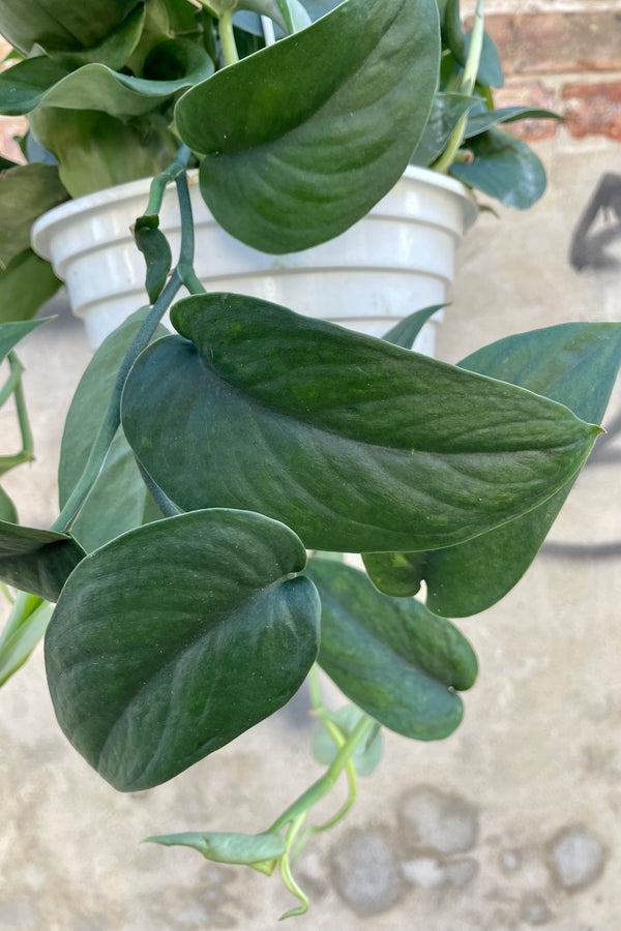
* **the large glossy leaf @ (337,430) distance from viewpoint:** 0.340 metres.
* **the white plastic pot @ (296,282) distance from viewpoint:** 0.495 metres.
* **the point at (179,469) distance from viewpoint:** 0.357 metres.
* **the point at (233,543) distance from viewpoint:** 0.320 metres.
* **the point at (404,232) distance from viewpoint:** 0.507 metres.
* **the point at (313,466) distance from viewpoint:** 0.344 metres.
